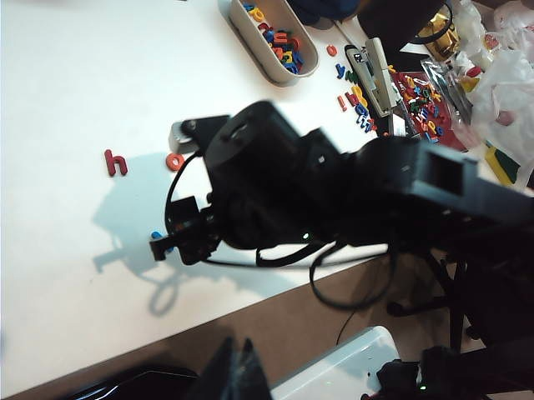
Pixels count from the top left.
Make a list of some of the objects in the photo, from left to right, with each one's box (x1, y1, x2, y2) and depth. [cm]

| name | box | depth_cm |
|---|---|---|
| red letter h | [104, 149, 128, 177] | 45.5 |
| red letter o | [166, 153, 184, 171] | 50.4 |
| beige plastic container | [229, 0, 319, 83] | 68.2 |
| stapler | [345, 38, 400, 118] | 81.6 |
| clear plastic bag | [452, 0, 493, 70] | 101.2 |
| clear plastic bag | [467, 51, 534, 190] | 97.4 |

